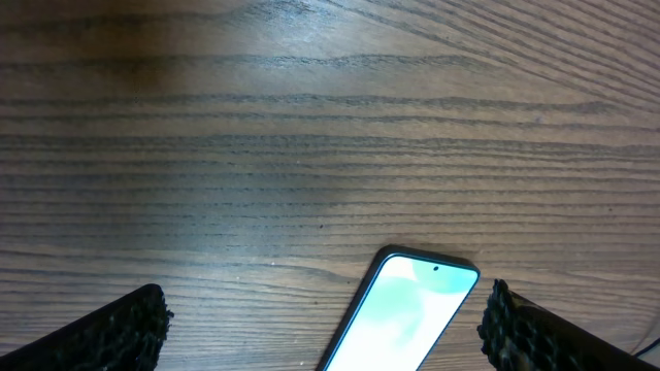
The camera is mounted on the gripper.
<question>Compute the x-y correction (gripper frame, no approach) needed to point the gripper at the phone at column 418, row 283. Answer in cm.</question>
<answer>Go 5.4 centimeters to the right and 7.1 centimeters down.</answer>
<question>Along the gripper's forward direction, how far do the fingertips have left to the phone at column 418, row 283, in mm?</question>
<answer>86 millimeters or so.</answer>
